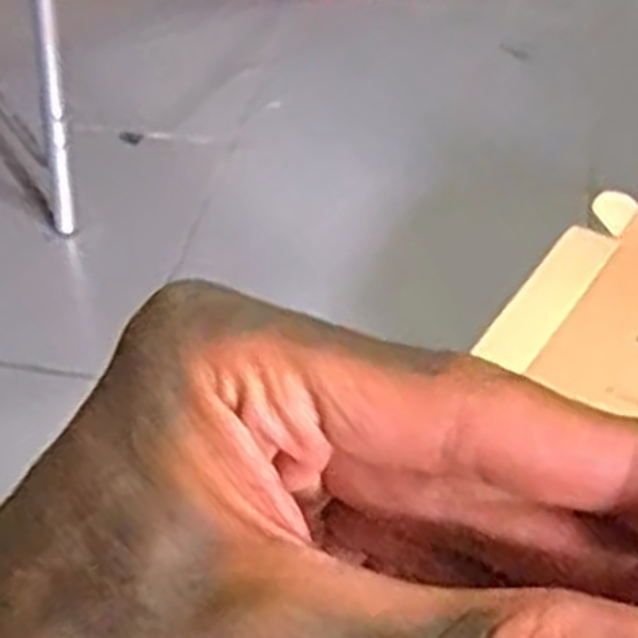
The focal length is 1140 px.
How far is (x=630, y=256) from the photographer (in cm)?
101.0

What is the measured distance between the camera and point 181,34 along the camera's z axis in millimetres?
1426

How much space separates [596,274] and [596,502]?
85.4 centimetres

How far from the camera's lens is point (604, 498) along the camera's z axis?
0.172 metres

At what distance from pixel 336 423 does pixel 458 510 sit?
0.085 ft

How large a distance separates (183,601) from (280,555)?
0.017 meters

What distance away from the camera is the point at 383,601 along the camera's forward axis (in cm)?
17.0

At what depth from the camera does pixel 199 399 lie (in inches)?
7.07

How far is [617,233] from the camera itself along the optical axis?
3.390ft

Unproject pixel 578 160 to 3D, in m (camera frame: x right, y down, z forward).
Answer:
(0.402, -0.242, 1.809)

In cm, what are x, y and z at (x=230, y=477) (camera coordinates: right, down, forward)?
(-1.4, 2.5, 17.9)

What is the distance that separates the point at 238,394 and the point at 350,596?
3.6 centimetres

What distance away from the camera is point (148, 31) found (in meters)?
1.423

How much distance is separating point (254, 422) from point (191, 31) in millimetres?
1316

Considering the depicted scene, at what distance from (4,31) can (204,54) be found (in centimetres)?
31.0

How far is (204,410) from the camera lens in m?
0.179

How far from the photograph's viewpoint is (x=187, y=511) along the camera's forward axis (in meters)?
0.178

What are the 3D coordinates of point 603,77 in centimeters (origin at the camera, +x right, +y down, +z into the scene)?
(43.0, -36.1, 177.9)
